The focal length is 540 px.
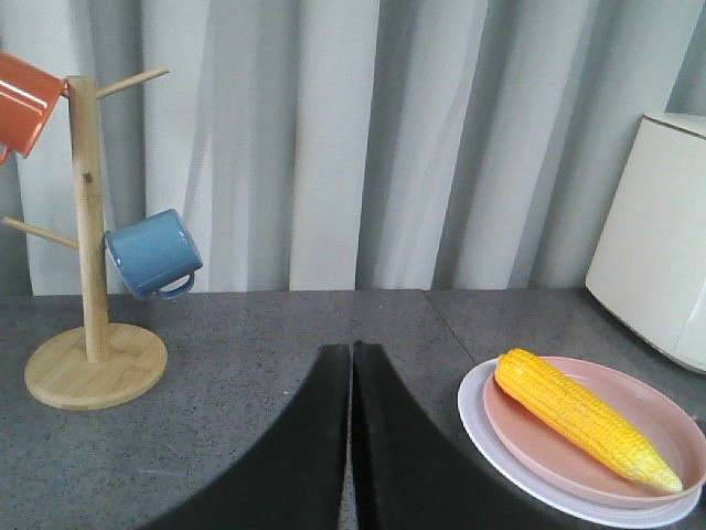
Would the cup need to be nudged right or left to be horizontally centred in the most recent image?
right
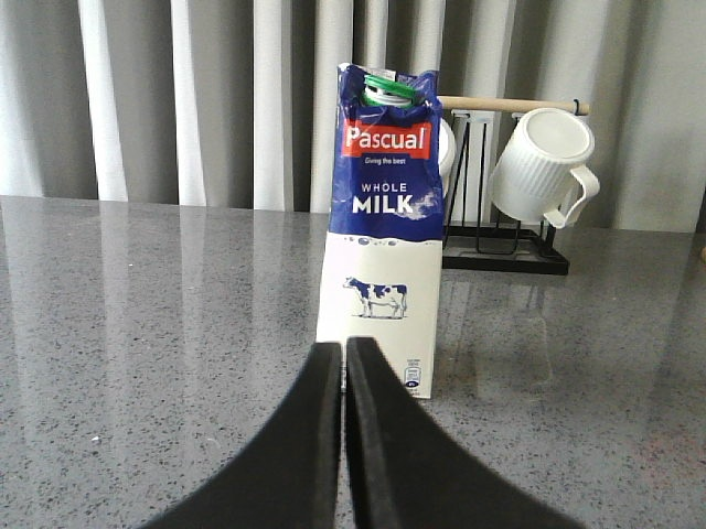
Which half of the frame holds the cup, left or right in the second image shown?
right
